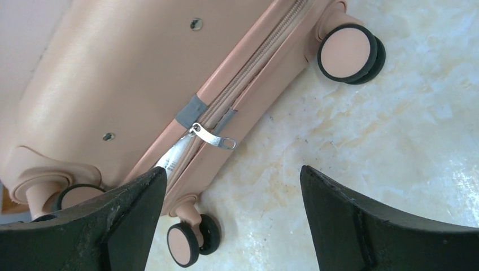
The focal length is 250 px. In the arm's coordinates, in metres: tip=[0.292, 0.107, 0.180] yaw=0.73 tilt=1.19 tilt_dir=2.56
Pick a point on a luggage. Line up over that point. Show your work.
Luggage: at (164, 73)
Spot straight below the gripper: (312, 183)
Gap right in the picture: about -0.060 m
Gap up in the picture: about 0.079 m
Picture right, in the arm's axes = (cos(yaw), sin(yaw)) = (cos(0.73), sin(0.73)) = (0.745, 0.667)
Picture up, in the arm's axes = (-sin(yaw), cos(yaw)) = (-0.667, 0.745)
Move = gap right * picture right + gap up * picture up = -0.060 * (0.745, 0.667) + 0.079 * (-0.667, 0.745) = (-0.097, 0.019) m
New position = tip + move = (0.292, 0.107) + (-0.097, 0.019) = (0.195, 0.126) m
Length of the move = sqrt((-0.097)^2 + 0.019^2) = 0.099 m
Lined up before moving (within 0.02 m)? 0.099 >= 0.02, so no
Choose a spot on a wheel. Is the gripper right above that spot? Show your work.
Wheel: at (182, 240)
Spot straight below the gripper: (312, 183)
Gap right in the picture: about -0.158 m
Gap up in the picture: about -0.069 m
Picture right, in the arm's axes = (cos(yaw), sin(yaw)) = (cos(0.73), sin(0.73)) = (0.745, 0.667)
Picture up, in the arm's axes = (-sin(yaw), cos(yaw)) = (-0.667, 0.745)
Move = gap right * picture right + gap up * picture up = -0.158 * (0.745, 0.667) + (-0.069) * (-0.667, 0.745) = (-0.072, -0.157) m
New position = tip + move = (0.292, 0.107) + (-0.072, -0.157) = (0.220, -0.050) m
Length of the move = sqrt((-0.072)^2 + (-0.157)^2) = 0.173 m
Lined up (within 0.02 m)? 0.173 >= 0.02, so no
